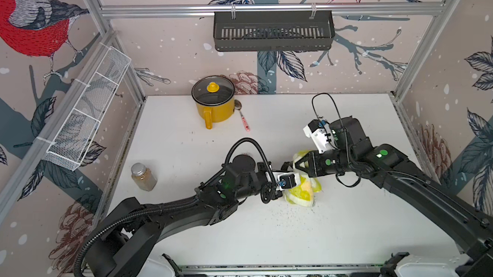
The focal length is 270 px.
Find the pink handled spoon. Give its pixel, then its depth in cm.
(237, 105), 118.7 cm
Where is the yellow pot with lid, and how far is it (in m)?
(213, 96), 1.104 m
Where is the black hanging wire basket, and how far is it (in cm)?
(274, 32), 106.2 cm
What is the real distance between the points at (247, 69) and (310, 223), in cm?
66.7
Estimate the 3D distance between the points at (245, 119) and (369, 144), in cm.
61.8
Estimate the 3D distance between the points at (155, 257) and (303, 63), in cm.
89.5
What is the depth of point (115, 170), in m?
1.055
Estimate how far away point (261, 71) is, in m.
1.182
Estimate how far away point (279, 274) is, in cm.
78.0
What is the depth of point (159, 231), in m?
0.452
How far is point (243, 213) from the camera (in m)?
0.894
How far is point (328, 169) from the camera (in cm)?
66.8
